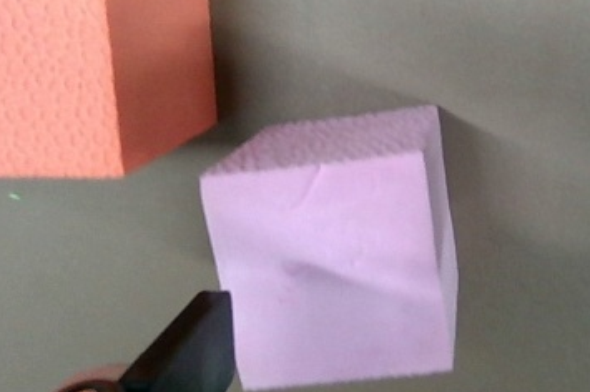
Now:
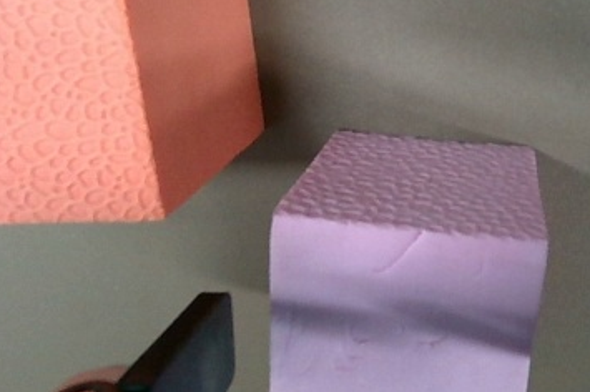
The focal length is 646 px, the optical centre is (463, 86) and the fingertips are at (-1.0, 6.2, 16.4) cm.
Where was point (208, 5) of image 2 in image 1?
[174, 7]
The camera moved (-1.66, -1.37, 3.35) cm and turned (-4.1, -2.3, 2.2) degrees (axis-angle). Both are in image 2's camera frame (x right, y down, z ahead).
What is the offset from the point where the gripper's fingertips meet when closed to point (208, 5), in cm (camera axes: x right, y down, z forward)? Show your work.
Same point in image 1: (174, 7)
Lens distortion: small
Without the rotation = (174, 7) rotated by (4.1, 2.3, -2.2) degrees = (198, -28)
Disparity in y = -28 - 5 = -33 px
Pixels from centre = -28 - 86 = -114 px
Depth = (focal length × move down - pixels from centre × move ahead) / disparity = (646 × (-1.37) - (-114) × 3.35) / (-33) = (-885.02 - (-381.9)) / (-33) = -503.12 / (-33) = 15.2 cm
Right of the camera = (x - centre x) × depth / focal length = (208 - 463) × 15.2 / 646 = -6.0 cm
Down from the camera = (y - centre y) × depth / focal length = (5 - 86) × 15.2 / 646 = -1.9 cm
Offset = (right, down, depth) - fingertips = (-6.0, -1.9, 15.2) - (-1.0, 6.2, 16.4) = (-5.0, -8.1, -1.2) cm
Between the fingers? no
